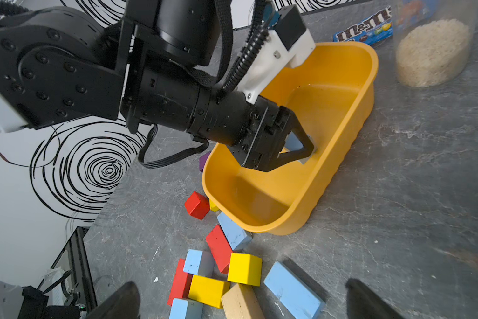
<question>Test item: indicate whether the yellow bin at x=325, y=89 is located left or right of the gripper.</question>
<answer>For the yellow bin at x=325, y=89, it's right.</answer>
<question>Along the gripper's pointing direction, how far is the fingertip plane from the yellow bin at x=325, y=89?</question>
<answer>28.2 cm more.</answer>
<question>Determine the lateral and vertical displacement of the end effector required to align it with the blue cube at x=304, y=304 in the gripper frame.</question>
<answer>It's 6.2 cm right and 12.0 cm down in the gripper's frame.</answer>
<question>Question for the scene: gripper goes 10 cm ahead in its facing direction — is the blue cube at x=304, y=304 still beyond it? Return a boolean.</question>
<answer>False</answer>
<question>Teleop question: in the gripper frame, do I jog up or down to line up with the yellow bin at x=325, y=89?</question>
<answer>It's up.</answer>
